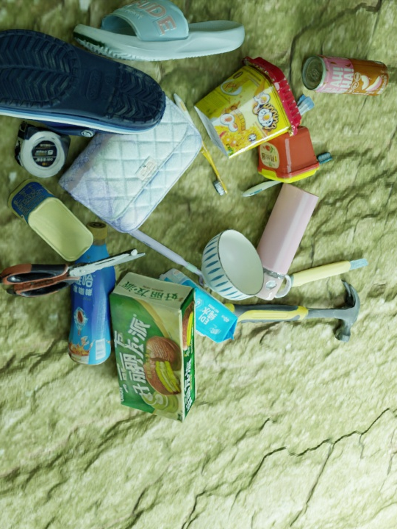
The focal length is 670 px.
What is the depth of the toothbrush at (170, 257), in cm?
108.1
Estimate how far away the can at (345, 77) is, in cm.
110.9
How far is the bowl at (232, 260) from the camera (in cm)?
110.7
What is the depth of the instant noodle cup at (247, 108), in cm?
100.6
